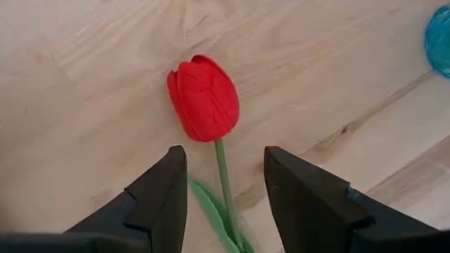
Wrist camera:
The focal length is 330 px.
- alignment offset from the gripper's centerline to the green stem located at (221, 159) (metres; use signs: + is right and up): 0.007, -0.045
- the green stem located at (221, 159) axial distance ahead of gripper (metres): 0.083
